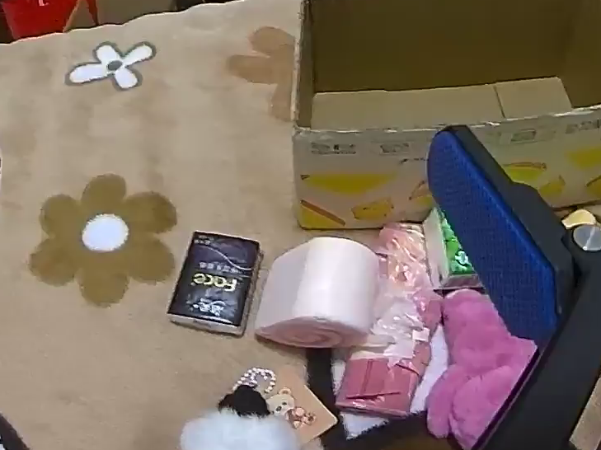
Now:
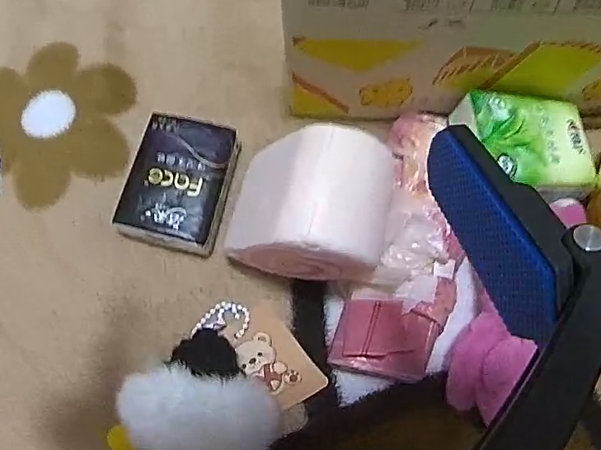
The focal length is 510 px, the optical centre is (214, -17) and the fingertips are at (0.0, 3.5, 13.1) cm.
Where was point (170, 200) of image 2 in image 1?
[211, 295]
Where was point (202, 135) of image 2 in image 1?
[233, 247]
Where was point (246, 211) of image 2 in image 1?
[270, 300]
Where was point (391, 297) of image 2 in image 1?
[380, 356]
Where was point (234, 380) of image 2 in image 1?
[268, 418]
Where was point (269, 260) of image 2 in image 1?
[289, 333]
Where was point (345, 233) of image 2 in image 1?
[345, 311]
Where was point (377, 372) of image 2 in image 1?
[374, 410]
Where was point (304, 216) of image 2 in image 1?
[314, 300]
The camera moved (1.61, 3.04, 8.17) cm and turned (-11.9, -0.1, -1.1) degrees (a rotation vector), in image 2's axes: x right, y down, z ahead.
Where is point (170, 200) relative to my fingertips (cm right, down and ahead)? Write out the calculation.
Same point in image 1: (211, 295)
Lens distortion: noticeable, but triangulation still works here
Without the rotation = (211, 295) rotated by (11.9, 0.1, 1.1) degrees = (208, 164)
Disparity in x = 208 - 170 = 38 px
Pixels from centre = 208 - 214 = -6 px
Depth = (focal length * move right - pixels from centre * move ahead) / disparity = (510 * 1.61 - (-6) * 8.17) / 38 = (821.1 - (-49.02)) / 38 = 870.12 / 38 = 22.9 cm
Right of the camera ~ -2.1 cm
Down from the camera ~ 10.5 cm
From the fingertips = (right, down, depth) - fingertips = (-2.1, 10.5, 22.9) - (0.0, 3.5, 13.1) = (-2.1, 7.0, 9.8) cm
Would closing now pinch that exact spot? no
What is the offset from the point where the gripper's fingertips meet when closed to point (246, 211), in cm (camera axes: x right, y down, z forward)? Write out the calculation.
Same point in image 1: (270, 300)
Lens distortion: too large to triangulate
Estimated depth ~ 19.2 cm
Right of the camera ~ 1.3 cm
Down from the camera ~ 9.3 cm
From the fingertips = (right, down, depth) - fingertips = (1.3, 9.3, 19.2) - (0.0, 3.5, 13.1) = (1.3, 5.8, 6.1) cm
Would closing now pinch that exact spot? no
